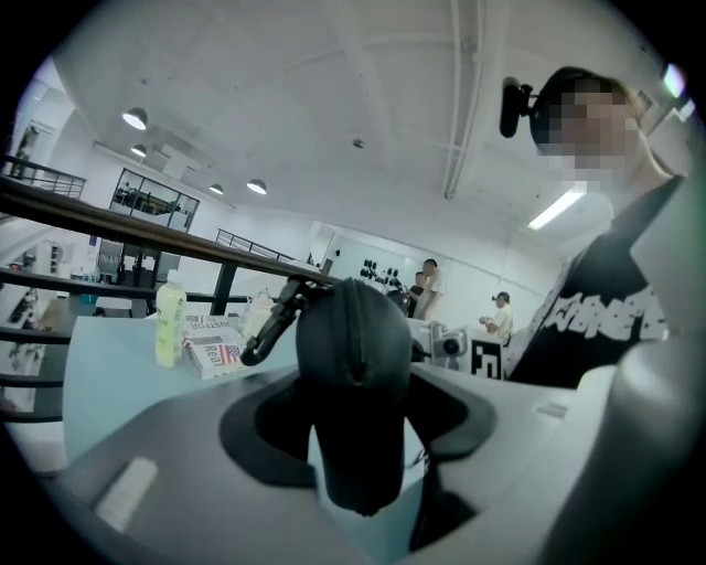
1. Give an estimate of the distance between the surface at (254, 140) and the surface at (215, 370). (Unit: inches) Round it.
205 inches
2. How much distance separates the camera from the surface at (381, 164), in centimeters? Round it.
319 centimeters
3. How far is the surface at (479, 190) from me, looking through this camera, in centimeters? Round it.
260 centimeters
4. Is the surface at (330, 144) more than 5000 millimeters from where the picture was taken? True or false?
false
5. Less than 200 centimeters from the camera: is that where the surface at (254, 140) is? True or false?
false
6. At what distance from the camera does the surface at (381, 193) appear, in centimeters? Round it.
368 centimeters
